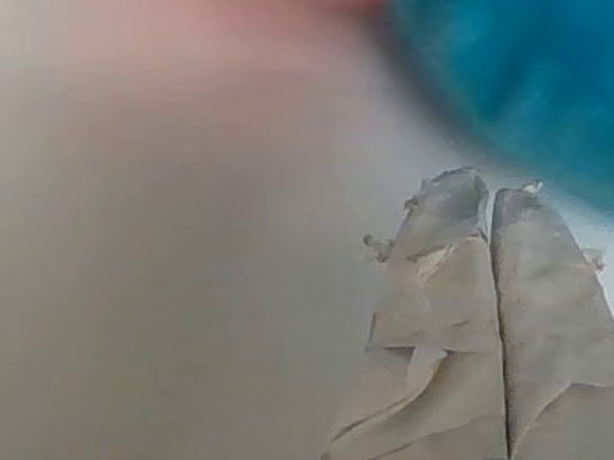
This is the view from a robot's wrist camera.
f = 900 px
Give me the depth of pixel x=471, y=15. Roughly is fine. around 17 cm
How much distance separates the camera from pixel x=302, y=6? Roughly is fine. around 21 cm
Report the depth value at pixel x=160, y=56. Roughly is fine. around 19 cm
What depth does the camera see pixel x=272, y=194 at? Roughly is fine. around 18 cm
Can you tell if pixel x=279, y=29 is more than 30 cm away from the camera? no
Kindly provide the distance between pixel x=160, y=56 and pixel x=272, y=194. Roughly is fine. around 4 cm
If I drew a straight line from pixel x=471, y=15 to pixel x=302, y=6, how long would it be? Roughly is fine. around 5 cm
